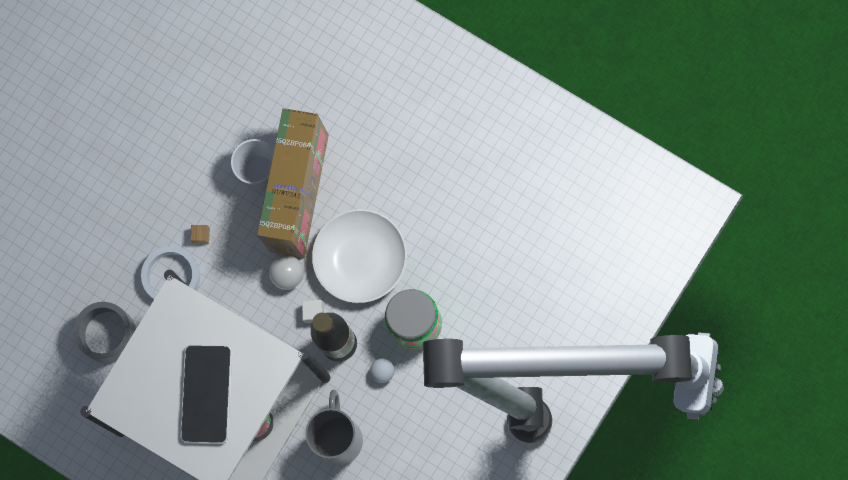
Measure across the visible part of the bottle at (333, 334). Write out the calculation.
Actual size ≈ 5.9 cm
Endpoints: (318, 347), (347, 324)
Size in the image = √((347 − 318)² + (347 − 324)²) = 37 px
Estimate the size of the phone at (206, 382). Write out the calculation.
Actual size ≈ 15.1 cm
Endpoints: (203, 443), (208, 345)
Size in the image = √((208 − 203)² + (443 − 345)²) = 98 px
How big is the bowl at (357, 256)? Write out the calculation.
Actual size ≈ 15.5 cm
Endpoints: (326, 289), (392, 222)
Size in the image = √((392 − 326)² + (289 − 222)²) = 94 px
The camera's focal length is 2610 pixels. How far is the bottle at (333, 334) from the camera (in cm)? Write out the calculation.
Distance from the camera = focal length × actual size ÷ size in the image = 2610 × 5.9 ÷ 37 = 416.2 cm
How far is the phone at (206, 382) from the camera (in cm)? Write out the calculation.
Distance from the camera = focal length × actual size ÷ size in the image = 2610 × 15.1 ÷ 98 = 402.2 cm
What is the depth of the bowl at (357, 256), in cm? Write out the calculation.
Distance from the camera = focal length × actual size ÷ size in the image = 2610 × 15.5 ÷ 94 = 430.4 cm
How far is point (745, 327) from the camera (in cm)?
508.5
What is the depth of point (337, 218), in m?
4.300
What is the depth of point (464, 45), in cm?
437.0
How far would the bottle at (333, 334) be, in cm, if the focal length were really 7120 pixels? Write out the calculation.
Distance from the camera = focal length × actual size ÷ size in the image = 7120 × 5.9 ÷ 37 = 1135.4 cm
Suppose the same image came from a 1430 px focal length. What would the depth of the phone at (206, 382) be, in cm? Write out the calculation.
Distance from the camera = focal length × actual size ÷ size in the image = 1430 × 15.1 ÷ 98 = 220.3 cm
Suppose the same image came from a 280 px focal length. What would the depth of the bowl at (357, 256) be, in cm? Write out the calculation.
Distance from the camera = focal length × actual size ÷ size in the image = 280 × 15.5 ÷ 94 = 46.2 cm
